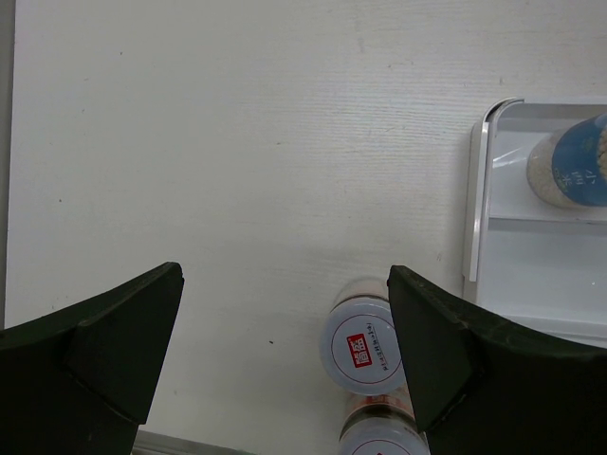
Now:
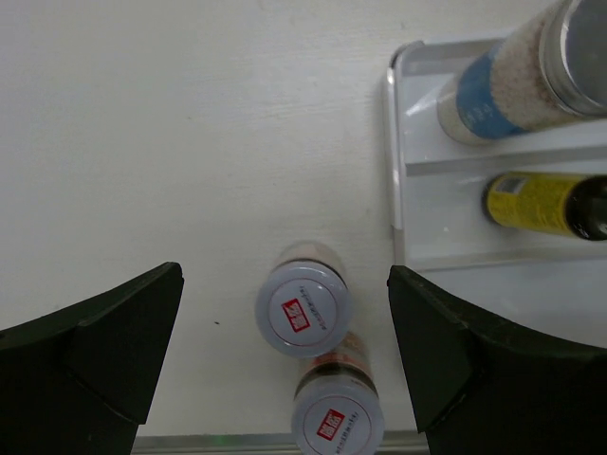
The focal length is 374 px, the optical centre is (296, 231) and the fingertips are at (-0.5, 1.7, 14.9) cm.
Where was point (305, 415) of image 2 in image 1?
[351, 454]
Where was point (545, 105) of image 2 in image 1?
out of view
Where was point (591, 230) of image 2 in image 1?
out of view
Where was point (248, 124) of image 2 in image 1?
[330, 156]
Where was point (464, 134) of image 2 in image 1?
[554, 195]
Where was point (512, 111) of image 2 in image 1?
out of view
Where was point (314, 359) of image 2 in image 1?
[365, 398]
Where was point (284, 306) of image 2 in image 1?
[349, 340]
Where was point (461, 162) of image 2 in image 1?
[547, 223]
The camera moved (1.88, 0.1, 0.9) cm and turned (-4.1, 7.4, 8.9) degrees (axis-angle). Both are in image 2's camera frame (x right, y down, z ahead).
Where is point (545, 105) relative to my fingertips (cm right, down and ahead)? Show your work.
In image 1: out of view, so can't triangulate
Depth ≈ 17.2 cm
Right of the camera ≈ 11.7 cm
Down from the camera ≈ -5.9 cm
From the fingertips = (right, down, depth) − fingertips = (11.7, -5.9, 17.2) − (-0.5, 1.7, 14.9) = (12.2, -7.6, 2.3) cm
Would the fingertips close on that exact spot? no
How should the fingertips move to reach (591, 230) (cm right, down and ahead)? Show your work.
In image 1: out of view, so can't triangulate
Depth ≈ 19.1 cm
Right of the camera ≈ 15.3 cm
Down from the camera ≈ 0.0 cm
From the fingertips = (right, down, depth) − fingertips = (15.3, 0.0, 19.1) − (-0.5, 1.7, 14.9) = (15.8, -1.7, 4.2) cm
Would the fingertips close on that exact spot? no
